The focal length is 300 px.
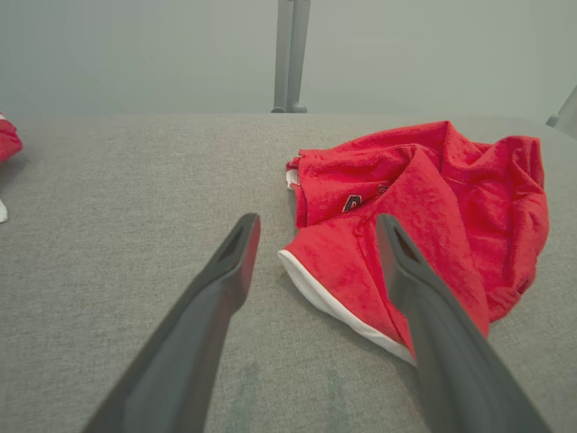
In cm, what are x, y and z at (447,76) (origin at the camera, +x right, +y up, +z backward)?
(44.0, 38.9, -76.4)

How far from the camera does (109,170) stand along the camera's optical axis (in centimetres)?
28.1

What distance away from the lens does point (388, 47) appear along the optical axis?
2.236 feet

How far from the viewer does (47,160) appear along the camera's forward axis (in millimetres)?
288

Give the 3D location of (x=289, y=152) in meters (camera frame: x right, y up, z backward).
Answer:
(0.002, 0.072, -0.327)

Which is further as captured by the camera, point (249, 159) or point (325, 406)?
point (249, 159)

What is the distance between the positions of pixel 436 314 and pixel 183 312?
0.060 meters

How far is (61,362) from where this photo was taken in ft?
0.544

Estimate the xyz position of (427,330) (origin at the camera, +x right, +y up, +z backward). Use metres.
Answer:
(0.033, -0.027, -0.069)

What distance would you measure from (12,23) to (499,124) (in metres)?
0.870

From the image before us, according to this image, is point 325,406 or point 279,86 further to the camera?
point 279,86

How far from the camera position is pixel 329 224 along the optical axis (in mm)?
222

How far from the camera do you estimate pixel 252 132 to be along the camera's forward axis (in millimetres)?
362

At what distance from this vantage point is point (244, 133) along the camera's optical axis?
0.357 metres

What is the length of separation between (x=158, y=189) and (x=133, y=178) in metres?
0.030

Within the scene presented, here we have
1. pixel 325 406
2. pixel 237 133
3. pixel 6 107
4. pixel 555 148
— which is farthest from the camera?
pixel 6 107

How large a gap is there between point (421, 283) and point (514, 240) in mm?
157

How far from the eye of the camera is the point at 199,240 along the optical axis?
22.8 cm

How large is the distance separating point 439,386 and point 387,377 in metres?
0.133

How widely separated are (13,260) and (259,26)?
58.4 centimetres

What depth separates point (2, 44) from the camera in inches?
20.49

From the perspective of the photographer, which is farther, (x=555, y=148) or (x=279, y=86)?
(x=279, y=86)

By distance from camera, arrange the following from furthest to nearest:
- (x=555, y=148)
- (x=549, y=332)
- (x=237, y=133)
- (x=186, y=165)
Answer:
(x=555, y=148) > (x=237, y=133) > (x=186, y=165) > (x=549, y=332)
